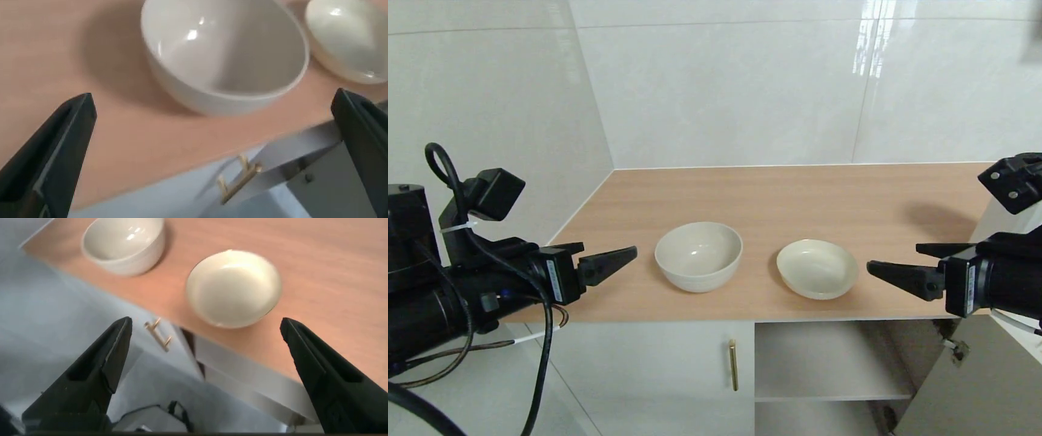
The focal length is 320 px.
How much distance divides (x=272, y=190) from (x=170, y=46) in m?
0.949

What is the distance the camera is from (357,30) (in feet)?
1.256

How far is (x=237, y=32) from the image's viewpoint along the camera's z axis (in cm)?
31.3

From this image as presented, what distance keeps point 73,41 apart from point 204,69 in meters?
0.115

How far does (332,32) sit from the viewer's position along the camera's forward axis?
0.372 metres

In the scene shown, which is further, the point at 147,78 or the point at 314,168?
the point at 314,168

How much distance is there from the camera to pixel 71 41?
26.7 cm

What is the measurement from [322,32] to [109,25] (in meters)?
0.236

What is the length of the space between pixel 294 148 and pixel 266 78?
1.651 ft

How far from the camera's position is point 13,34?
0.256 m

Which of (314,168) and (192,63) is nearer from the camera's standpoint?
(192,63)

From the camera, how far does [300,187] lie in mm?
963

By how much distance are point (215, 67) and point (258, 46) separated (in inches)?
1.86

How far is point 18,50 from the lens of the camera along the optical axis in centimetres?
24.9

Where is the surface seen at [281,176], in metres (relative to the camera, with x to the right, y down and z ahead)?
(0.278, 0.216, 1.014)

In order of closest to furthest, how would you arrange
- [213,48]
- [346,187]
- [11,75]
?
[11,75] < [213,48] < [346,187]

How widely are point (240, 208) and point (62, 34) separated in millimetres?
928

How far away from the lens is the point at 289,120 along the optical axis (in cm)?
30.0

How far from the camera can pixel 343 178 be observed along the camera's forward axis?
81.8cm

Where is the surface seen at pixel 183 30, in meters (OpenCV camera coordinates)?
(-0.009, -0.073, 0.301)

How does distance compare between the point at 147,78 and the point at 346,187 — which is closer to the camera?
the point at 147,78

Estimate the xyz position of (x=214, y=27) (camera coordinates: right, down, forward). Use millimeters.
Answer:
(20, -80, 314)

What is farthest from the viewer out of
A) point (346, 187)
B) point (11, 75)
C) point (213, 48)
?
point (346, 187)
